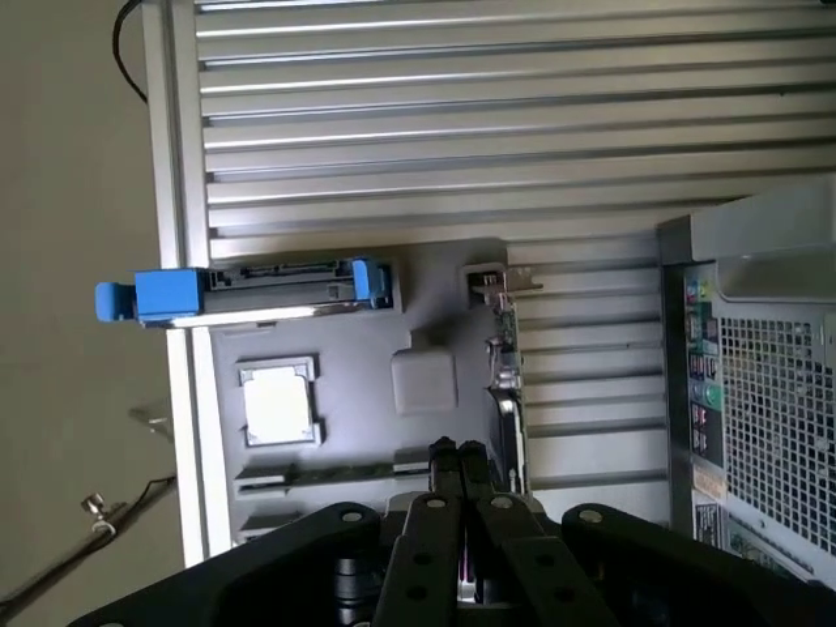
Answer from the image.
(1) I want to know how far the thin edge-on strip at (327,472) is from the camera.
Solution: 0.369 metres
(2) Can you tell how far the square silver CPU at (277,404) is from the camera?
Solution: 0.355 metres
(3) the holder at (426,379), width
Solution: 0.028 metres
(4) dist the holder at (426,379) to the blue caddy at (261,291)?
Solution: 0.081 metres
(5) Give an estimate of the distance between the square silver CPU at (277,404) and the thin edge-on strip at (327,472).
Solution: 0.062 metres
